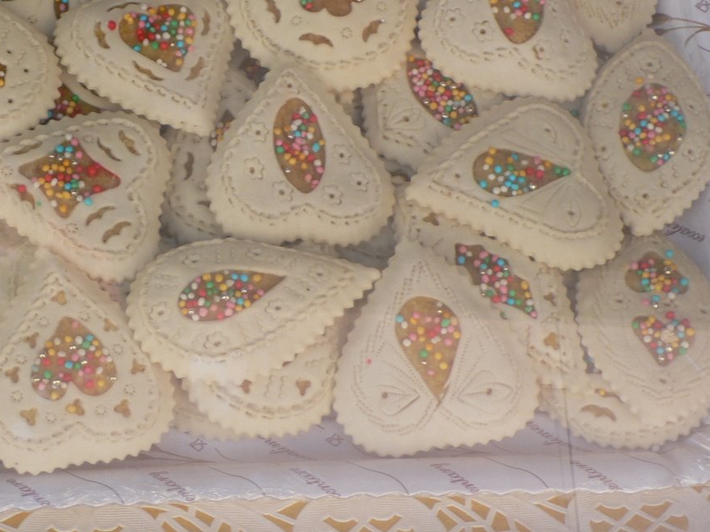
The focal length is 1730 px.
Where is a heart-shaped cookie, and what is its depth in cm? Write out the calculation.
Pixel: (237, 306)
Opposite edges: (132, 322), (377, 277)
Span in pixels = sqrt((377 - 132)^2 + (322 - 277)^2) = 249 px
True span ≈ 8.8 cm
Distance from the camera = focal length * true span / span in pixels = 1730 * 8.8 / 249 = 61.1 cm
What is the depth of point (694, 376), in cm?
62.5
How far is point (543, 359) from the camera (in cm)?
62.3
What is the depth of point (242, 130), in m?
0.646
